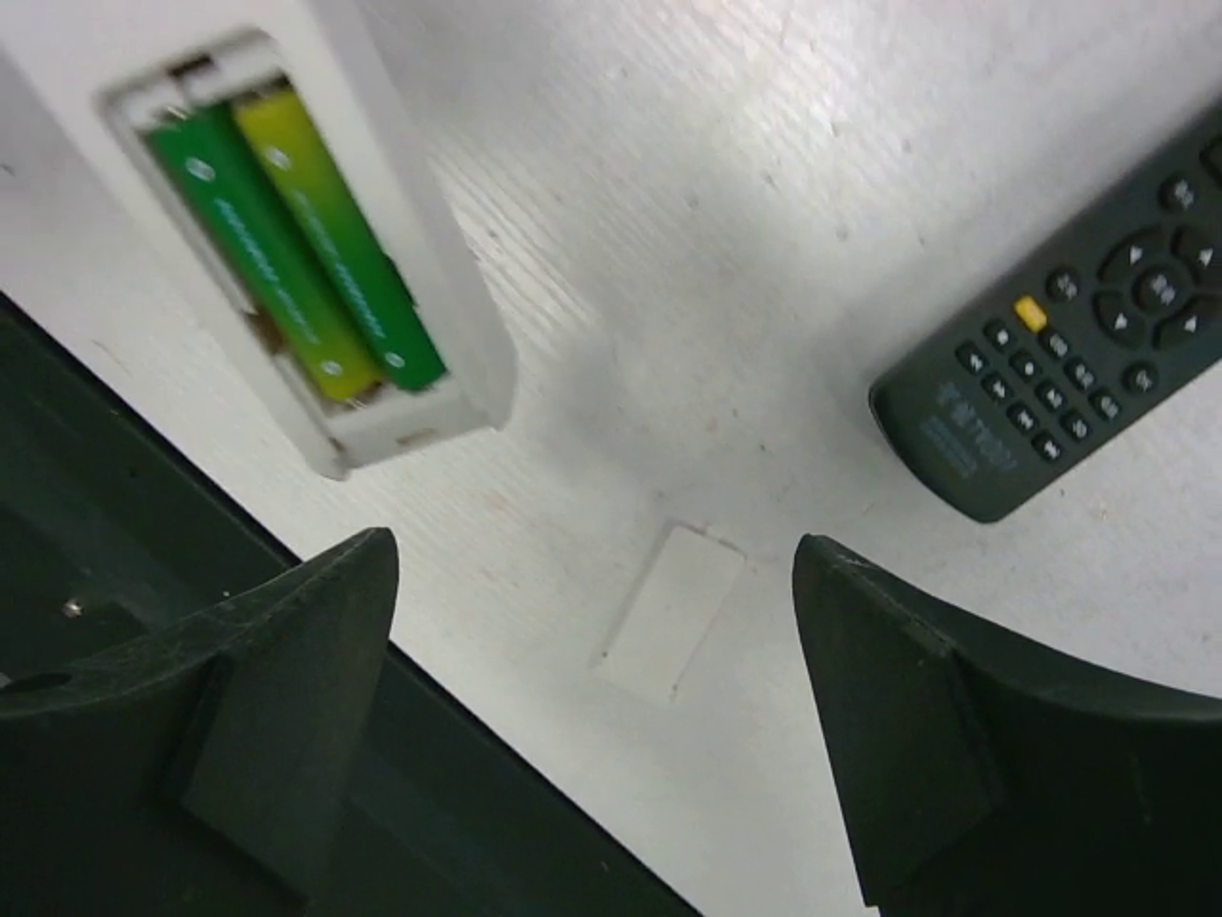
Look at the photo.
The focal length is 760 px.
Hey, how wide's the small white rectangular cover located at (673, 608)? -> 2.8cm
